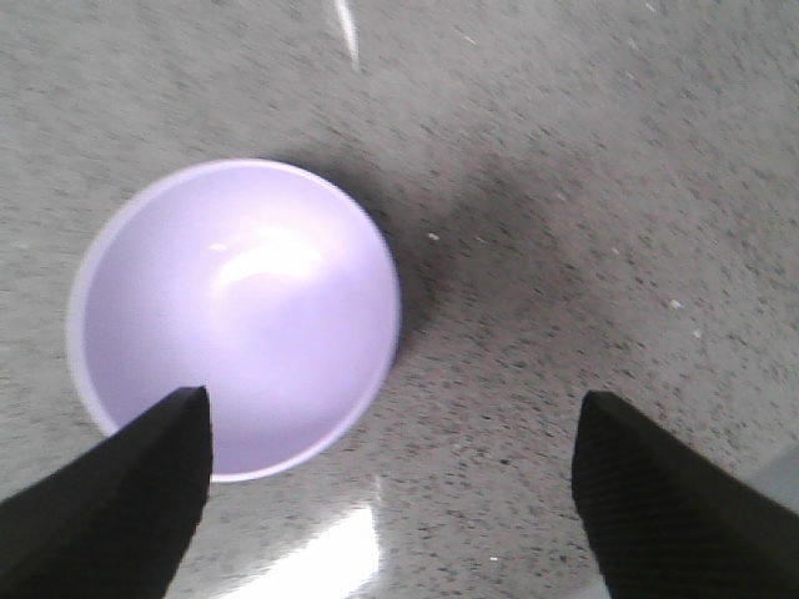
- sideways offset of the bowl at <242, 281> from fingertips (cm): left 7
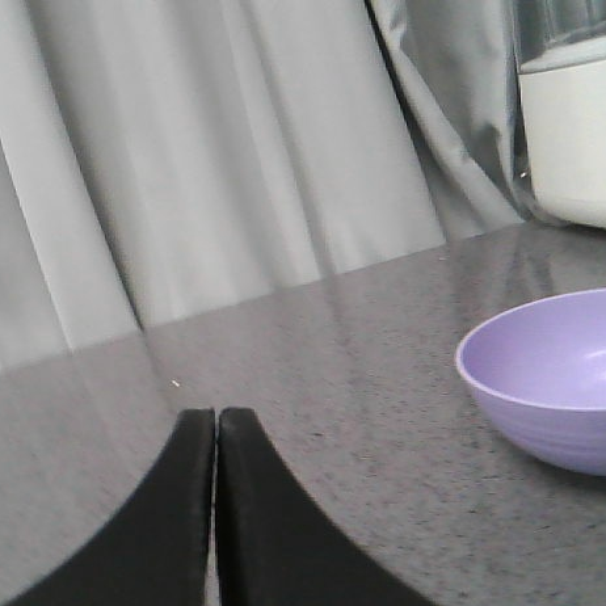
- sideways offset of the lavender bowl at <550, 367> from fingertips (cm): right 19
